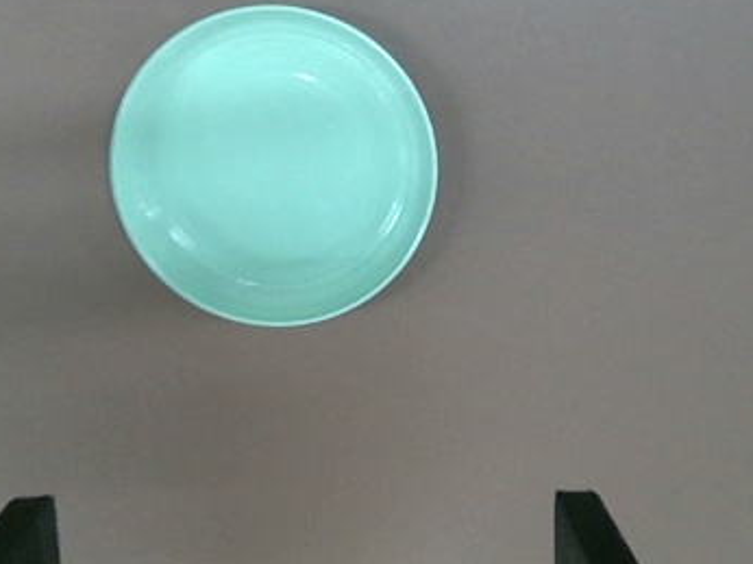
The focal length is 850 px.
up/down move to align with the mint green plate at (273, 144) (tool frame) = 52 mm up.
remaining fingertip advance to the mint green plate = 375 mm.
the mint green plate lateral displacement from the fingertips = 42 mm left.
